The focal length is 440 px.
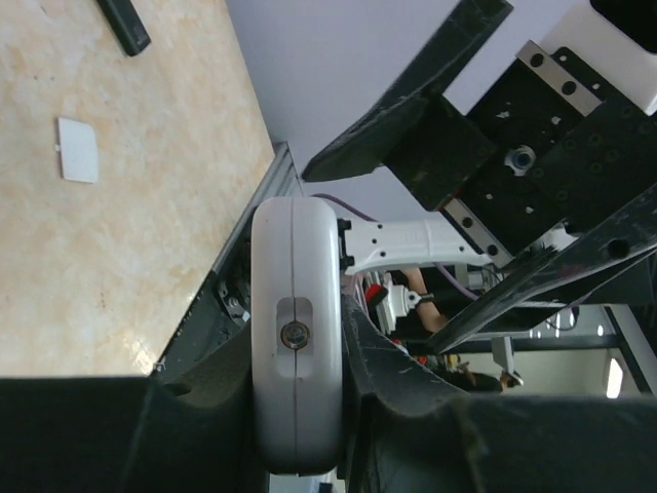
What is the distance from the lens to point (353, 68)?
747 mm

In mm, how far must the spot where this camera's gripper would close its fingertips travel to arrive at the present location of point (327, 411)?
70

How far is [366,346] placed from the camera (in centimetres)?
10.6

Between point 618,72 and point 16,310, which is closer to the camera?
point 618,72

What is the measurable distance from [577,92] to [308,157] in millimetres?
692

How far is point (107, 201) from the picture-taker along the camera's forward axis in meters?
0.382

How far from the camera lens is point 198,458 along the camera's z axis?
0.168 ft

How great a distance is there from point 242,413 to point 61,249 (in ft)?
1.070

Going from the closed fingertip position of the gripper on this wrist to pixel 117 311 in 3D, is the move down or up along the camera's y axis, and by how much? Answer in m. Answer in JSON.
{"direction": "down", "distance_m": 0.038}

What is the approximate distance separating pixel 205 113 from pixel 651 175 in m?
0.501

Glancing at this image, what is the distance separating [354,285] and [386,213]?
0.210 metres

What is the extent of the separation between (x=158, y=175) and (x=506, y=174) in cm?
35.2

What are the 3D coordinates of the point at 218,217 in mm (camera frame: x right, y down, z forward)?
(-145, -38, 574)

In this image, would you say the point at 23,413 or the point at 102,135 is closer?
the point at 23,413

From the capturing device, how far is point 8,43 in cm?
30.2

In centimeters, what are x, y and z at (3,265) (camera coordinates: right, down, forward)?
(-21.7, 1.3, 28.4)

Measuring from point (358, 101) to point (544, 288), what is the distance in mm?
659

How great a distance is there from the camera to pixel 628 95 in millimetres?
200

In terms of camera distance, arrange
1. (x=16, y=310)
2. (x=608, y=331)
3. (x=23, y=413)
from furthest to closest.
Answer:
1. (x=608, y=331)
2. (x=16, y=310)
3. (x=23, y=413)

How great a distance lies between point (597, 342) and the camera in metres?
4.635

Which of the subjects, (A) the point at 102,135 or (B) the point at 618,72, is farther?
(A) the point at 102,135

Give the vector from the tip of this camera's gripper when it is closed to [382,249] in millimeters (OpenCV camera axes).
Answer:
(73, -16, 411)

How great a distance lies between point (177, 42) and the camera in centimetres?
51.9

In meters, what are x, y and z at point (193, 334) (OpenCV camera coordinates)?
(-0.150, 0.097, 0.486)

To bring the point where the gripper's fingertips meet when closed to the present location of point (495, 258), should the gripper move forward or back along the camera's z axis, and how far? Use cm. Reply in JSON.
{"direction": "forward", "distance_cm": 9.2}

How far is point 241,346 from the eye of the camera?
10.1 centimetres

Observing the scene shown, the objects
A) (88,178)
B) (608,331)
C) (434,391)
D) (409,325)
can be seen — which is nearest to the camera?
(434,391)
